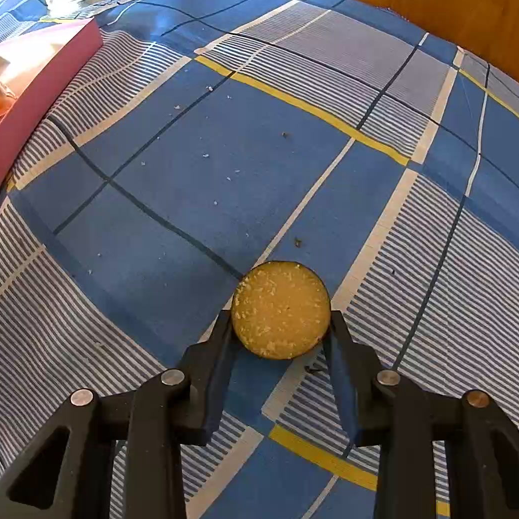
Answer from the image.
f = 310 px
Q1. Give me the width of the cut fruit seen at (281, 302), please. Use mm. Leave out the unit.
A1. 35

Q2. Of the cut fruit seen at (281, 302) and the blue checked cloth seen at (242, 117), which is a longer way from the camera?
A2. blue checked cloth

